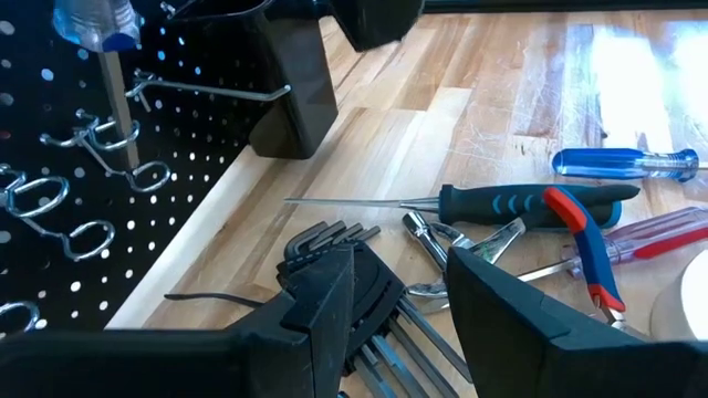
- Identify the one closer to the camera: the white tape roll at column 684, row 312 or the spot at column 268, row 129.
- the white tape roll at column 684, row 312
- Identify the one closer to the camera: the spot at column 193, row 321 or the spot at column 346, row 317.
- the spot at column 346, row 317
- Identify the one closer to the camera: the spot at column 408, row 69 or the spot at column 533, row 197.
- the spot at column 533, row 197
- Please tell me the depth of the spot at column 417, row 331 as seen from the camera. Answer in cm.
- ~23.0 cm
- Could you estimate how far the spot at column 607, row 278 is from the camera (cm)?
- ~20.5 cm
- Estimate, in the real 3D scene, the distance from the spot at column 533, row 197 to the white tape roll at column 684, row 312. Answer in cm.
- ~9.9 cm
- Measure how far the spot at column 268, row 129 and the spot at column 193, row 321 are from each other. Answer in cm.
- ~17.1 cm
- The spot at column 417, row 331 from the spot at column 408, row 69, distance (cm)?
- ~35.5 cm
